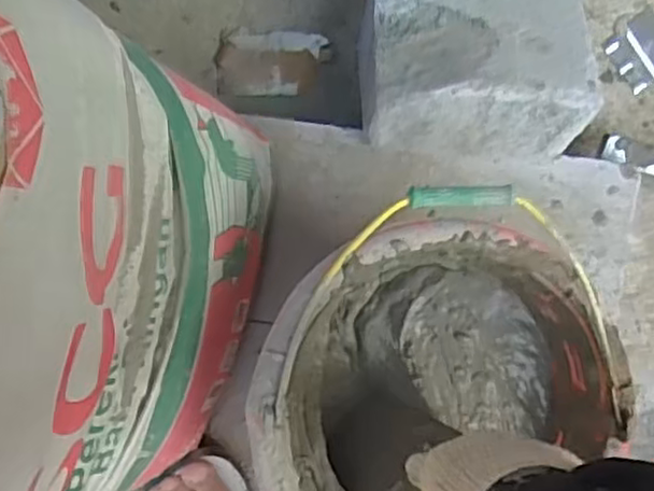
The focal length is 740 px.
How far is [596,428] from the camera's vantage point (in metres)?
0.585

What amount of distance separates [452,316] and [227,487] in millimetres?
278

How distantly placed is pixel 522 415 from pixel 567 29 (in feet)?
1.159

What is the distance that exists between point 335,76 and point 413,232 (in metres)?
0.320

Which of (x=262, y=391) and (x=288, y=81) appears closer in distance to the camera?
(x=262, y=391)

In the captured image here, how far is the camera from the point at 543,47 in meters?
0.676

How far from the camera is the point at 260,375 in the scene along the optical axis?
0.539 m

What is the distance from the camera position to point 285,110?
801 millimetres

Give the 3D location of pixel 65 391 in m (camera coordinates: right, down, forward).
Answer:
(-0.137, 0.076, 0.381)

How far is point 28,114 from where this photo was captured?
29.8 cm

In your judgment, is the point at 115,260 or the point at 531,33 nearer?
the point at 115,260

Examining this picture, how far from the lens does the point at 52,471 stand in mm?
400

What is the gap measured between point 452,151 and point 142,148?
0.344m

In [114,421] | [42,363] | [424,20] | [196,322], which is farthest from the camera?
[424,20]

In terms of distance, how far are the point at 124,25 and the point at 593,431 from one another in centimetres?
60.8

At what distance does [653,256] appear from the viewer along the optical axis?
84.9 centimetres

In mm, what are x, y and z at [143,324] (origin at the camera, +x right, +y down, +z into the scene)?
(-125, 54, 499)

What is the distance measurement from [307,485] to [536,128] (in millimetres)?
382

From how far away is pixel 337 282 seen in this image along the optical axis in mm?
536

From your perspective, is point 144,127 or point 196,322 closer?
point 144,127

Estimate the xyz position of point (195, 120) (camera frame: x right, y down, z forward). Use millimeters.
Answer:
(-97, -92, 538)

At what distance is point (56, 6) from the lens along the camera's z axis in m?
0.347

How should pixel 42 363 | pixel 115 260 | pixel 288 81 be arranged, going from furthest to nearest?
pixel 288 81 → pixel 115 260 → pixel 42 363
